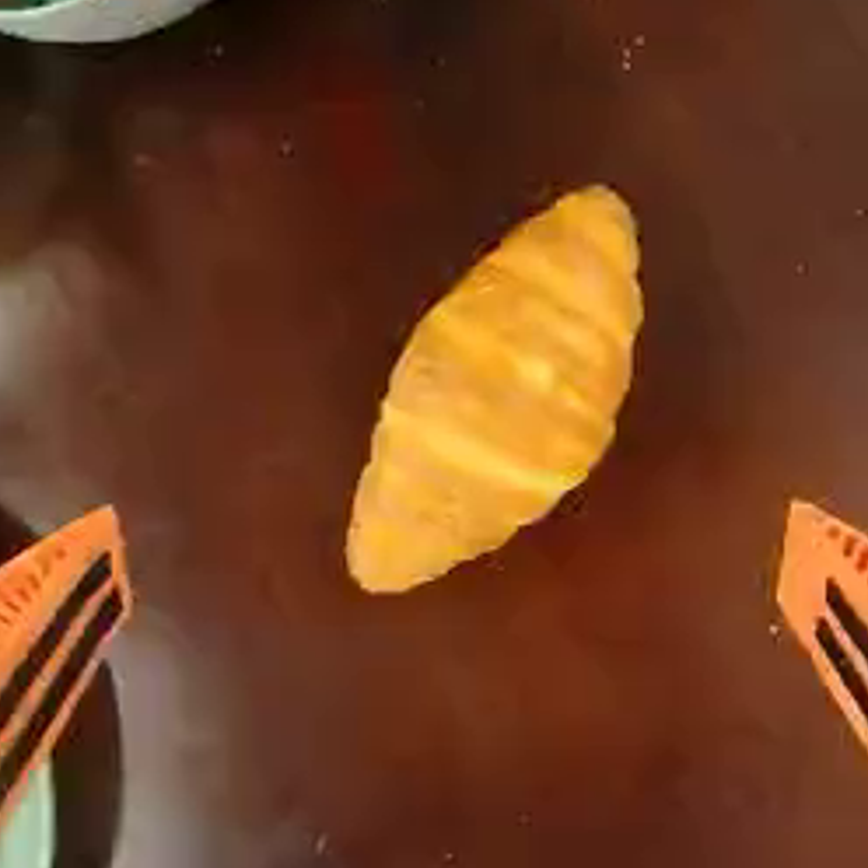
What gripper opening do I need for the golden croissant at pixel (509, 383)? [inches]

Roughly 2.7 in.

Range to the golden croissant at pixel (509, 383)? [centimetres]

24.1 cm.

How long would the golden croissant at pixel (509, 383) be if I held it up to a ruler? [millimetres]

close to 125 mm

